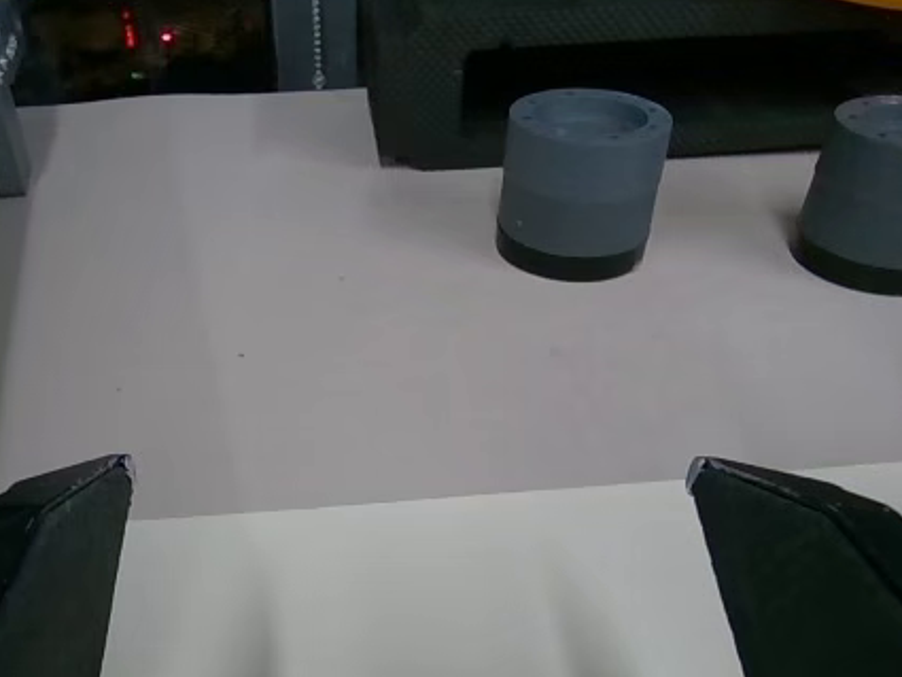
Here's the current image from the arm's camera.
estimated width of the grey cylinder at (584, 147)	55 mm
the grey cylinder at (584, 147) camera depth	286 mm
